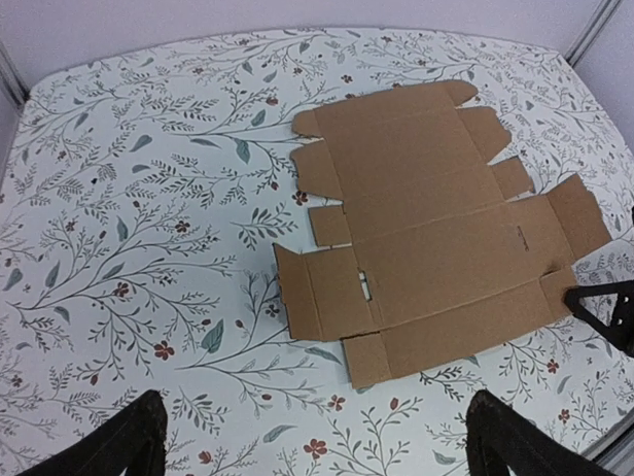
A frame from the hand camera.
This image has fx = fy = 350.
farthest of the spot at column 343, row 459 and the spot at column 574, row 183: The spot at column 574, row 183
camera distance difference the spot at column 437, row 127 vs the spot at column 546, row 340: 2.6 inches
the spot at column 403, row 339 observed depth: 12.3 inches
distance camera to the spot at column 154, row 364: 11.3 inches
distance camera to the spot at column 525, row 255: 12.8 inches
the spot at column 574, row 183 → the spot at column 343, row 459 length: 15.3 inches
